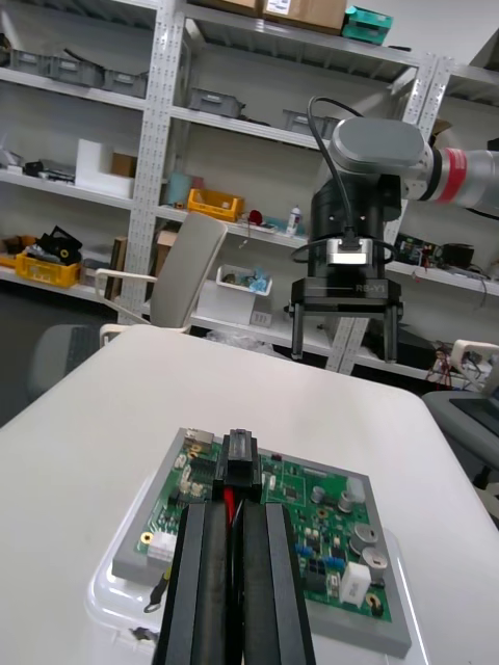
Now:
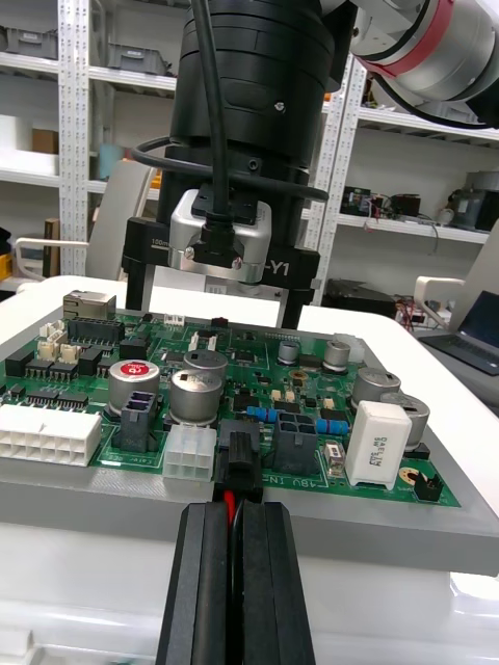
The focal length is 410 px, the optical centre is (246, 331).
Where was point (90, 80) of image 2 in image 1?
[171, 118]
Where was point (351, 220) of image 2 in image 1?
[401, 268]
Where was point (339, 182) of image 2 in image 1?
[392, 230]
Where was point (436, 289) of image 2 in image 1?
[475, 349]
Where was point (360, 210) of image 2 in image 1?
[410, 258]
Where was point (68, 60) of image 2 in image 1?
[154, 100]
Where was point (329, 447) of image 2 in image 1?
[332, 577]
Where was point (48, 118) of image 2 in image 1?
[127, 144]
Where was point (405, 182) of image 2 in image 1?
[460, 232]
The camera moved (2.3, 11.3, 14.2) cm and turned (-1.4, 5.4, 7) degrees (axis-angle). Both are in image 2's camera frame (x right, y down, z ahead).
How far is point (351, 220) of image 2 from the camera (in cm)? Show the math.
Same point in image 1: (401, 268)
Lens distortion: small
With the camera's turn undone = (401, 268) rotated by (1.4, -5.4, -7) degrees = (350, 244)
Shift in y = 244 - 220 = 24 px
Pixels from centre = 244 - 331 = -87 px
Depth = (focal length × move down - pixels from centre × move ahead) / shift = (410 × 11.3 - (-87) × 14.2) / 24 = (4633 - (-1235.4)) / 24 = 5868.4 / 24 = 244.5 cm
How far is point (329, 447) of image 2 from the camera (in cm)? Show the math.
Same point in image 1: (332, 577)
Lens distortion: small
With the camera's turn undone = (332, 577) rotated by (1.4, -5.4, -7) degrees = (319, 550)
Shift in y = 550 - 447 = 103 px
Pixels from centre = 550 - 331 = 219 px
Depth = (focal length × move down - pixels from centre × move ahead) / shift = (410 × 11.3 - 219 × 14.2) / 103 = (4633 - 3109.8) / 103 = 1523.2 / 103 = 14.8 cm
